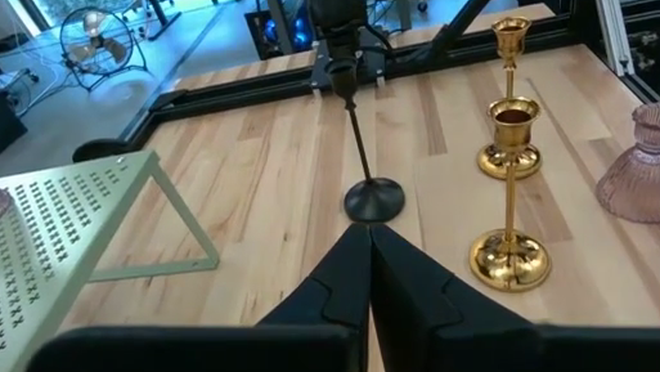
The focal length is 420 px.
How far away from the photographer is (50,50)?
4.404 m

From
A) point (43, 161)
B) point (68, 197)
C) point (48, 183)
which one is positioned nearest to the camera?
point (68, 197)

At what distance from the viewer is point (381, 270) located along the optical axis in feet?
0.278

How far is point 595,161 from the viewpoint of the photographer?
1.465 feet

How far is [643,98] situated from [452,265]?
347 millimetres

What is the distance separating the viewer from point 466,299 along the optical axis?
6.6 cm

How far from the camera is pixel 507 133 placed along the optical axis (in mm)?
281

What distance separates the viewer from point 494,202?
439 millimetres

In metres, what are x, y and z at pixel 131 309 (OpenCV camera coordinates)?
(-0.214, 0.133, 0.452)

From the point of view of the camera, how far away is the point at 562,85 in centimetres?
56.7

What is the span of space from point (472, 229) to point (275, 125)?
375 millimetres

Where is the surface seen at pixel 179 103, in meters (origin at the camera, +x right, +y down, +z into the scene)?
(-0.295, -0.162, 0.812)

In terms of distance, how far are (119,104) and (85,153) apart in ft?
10.207

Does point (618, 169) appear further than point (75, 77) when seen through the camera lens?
No

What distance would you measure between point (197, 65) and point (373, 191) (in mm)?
3515

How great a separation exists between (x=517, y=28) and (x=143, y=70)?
411.7cm

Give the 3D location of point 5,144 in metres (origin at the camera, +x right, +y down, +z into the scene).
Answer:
(-2.725, -0.347, 3.467)

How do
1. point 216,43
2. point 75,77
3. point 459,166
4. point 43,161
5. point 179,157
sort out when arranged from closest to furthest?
point 459,166, point 179,157, point 43,161, point 216,43, point 75,77

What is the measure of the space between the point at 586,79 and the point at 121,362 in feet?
2.183

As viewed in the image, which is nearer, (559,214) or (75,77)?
(559,214)

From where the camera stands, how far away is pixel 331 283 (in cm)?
7.2

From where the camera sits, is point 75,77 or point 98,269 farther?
point 75,77

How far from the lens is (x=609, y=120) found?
489 mm
